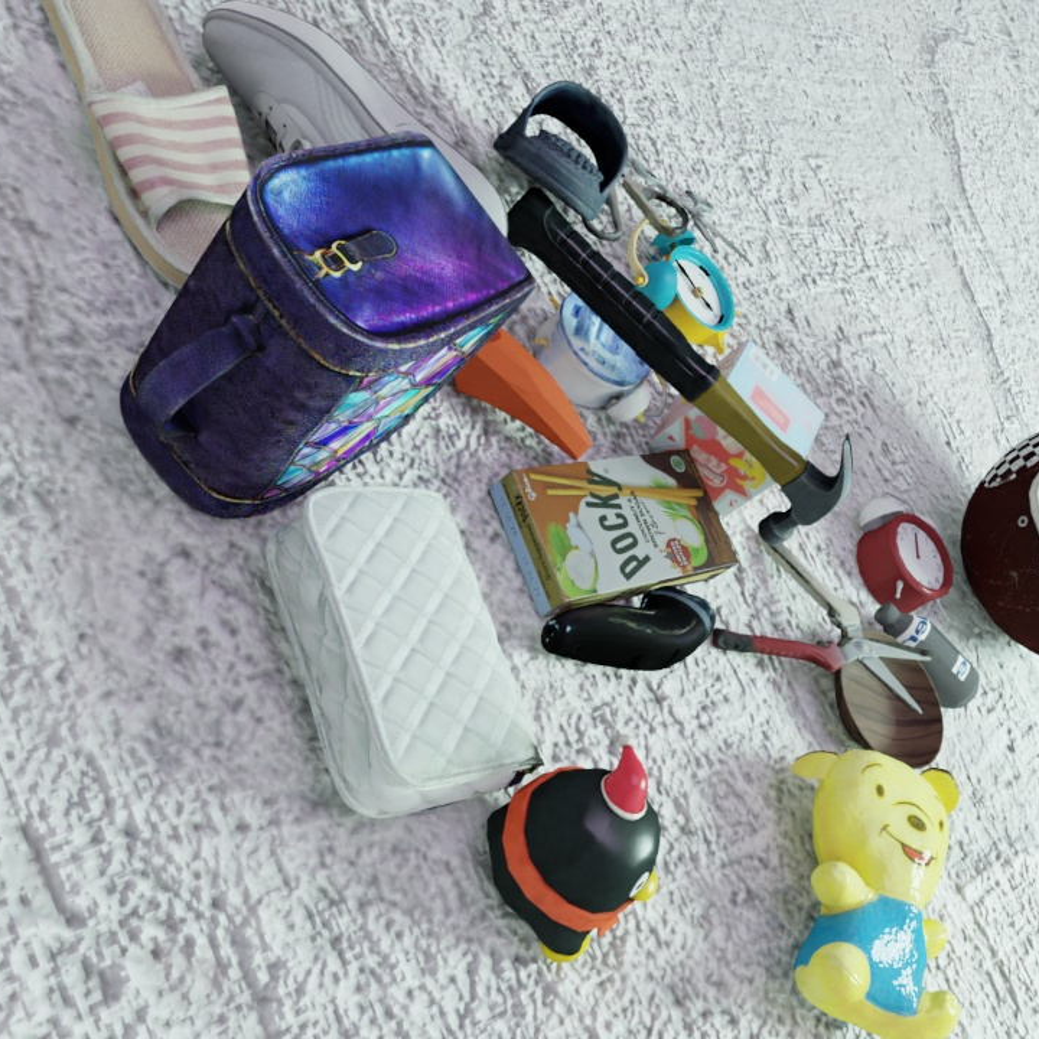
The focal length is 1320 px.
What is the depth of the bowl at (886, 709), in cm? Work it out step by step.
Edges: (838, 713), (943, 713)
Physical size across the line of sight ≈ 8.6 cm
Size in the image = 943 - 838 = 105 px
Depth = focal length × physical size / size in the image = 1320 × 8.6 / 105 = 108.1 cm
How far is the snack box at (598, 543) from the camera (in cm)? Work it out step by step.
Edges: (510, 549), (711, 502)
Physical size across the line of sight ≈ 15.4 cm
Size in the image = √((711 - 510)² + (549 - 502)²) = 206 px
Depth = focal length × physical size / size in the image = 1320 × 15.4 / 206 = 98.7 cm
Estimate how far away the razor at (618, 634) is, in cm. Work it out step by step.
Edges: (547, 651), (715, 612)
Physical size across the line of sight ≈ 12.2 cm
Size in the image = √((715 - 547)² + (651 - 612)²) = 172 px
Depth = focal length × physical size / size in the image = 1320 × 12.2 / 172 = 93.6 cm
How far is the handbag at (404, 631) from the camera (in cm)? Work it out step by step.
Edges: (341, 486), (446, 805)
Physical size across the line of sight ≈ 20.2 cm
Size in the image = √((446 - 341)² + (805 - 486)²) = 336 px
Depth = focal length × physical size / size in the image = 1320 × 20.2 / 336 = 79.4 cm
